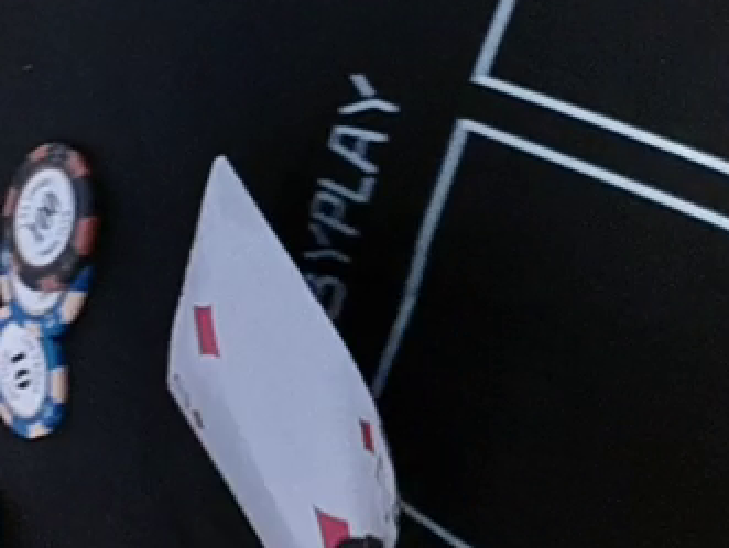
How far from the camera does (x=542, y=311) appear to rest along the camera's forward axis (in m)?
0.119

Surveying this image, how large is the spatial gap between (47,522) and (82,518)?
0.020 meters

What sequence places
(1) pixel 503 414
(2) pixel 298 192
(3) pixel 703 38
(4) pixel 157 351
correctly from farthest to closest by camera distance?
(4) pixel 157 351 > (2) pixel 298 192 > (1) pixel 503 414 > (3) pixel 703 38

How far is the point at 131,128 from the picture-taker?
17.2cm

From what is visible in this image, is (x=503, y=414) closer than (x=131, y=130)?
Yes

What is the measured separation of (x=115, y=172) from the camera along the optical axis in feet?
0.575

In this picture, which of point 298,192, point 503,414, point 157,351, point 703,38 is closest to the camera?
point 703,38

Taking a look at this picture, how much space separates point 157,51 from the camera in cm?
16.7

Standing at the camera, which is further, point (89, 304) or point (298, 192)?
point (89, 304)

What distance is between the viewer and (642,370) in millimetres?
110

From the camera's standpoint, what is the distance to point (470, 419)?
0.415ft

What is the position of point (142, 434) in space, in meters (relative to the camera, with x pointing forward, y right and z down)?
(0.174, -0.053, 0.039)

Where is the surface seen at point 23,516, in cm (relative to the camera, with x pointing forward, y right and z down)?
(20.8, -10.4, 7.7)

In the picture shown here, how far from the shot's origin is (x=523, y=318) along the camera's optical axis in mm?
120

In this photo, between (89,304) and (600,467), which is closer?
(600,467)

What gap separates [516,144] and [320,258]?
44 mm

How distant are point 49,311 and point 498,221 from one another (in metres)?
0.126

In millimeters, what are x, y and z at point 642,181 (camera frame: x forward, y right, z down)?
(109, 42, -14)

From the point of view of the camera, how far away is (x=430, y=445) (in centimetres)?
13.1

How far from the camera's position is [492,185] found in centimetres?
12.2

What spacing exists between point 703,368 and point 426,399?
48mm

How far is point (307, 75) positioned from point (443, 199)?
1.53 inches

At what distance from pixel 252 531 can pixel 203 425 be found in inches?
1.08
